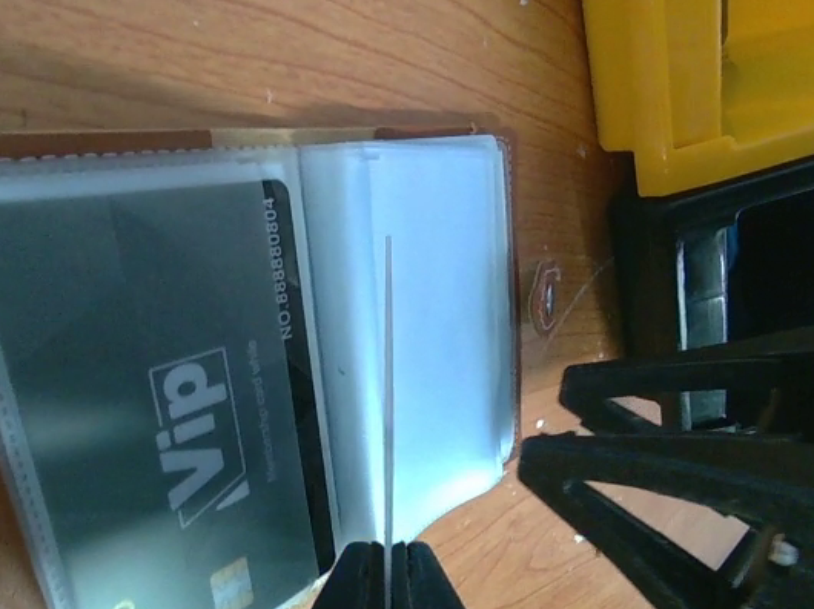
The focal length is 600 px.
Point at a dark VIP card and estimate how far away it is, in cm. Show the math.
Position in the image: (160, 427)
Opposite edges: (9, 465), (317, 424)
Span in pixels = √((317 - 9)² + (465 - 424)²) = 311 px
Real span ≈ 5.6 cm
Depth = focal length × real span / span in pixels = 600 × 5.6 / 311 = 10.8 cm
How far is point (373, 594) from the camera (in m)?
0.079
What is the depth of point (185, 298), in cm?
10.0
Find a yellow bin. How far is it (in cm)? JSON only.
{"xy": [754, 105], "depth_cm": 21.7}
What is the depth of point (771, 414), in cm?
16.6
